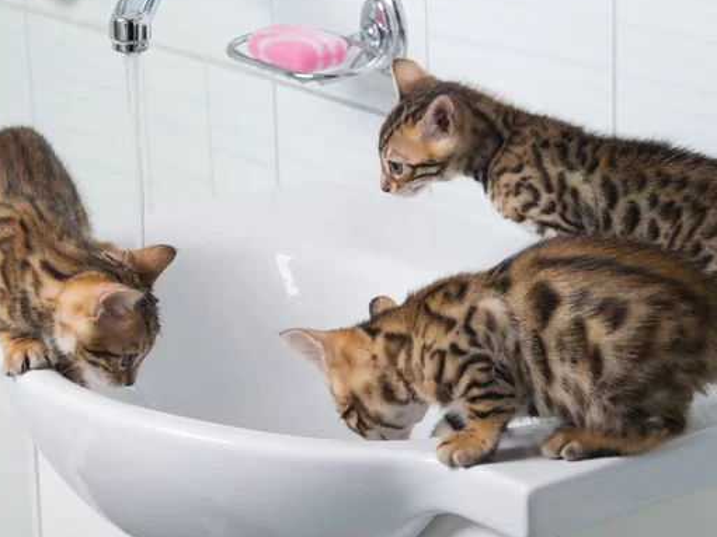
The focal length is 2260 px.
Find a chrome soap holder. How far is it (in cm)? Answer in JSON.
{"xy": [359, 45], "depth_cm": 175.6}
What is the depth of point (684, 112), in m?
1.565
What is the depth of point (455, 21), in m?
1.722
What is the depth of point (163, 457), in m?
1.413
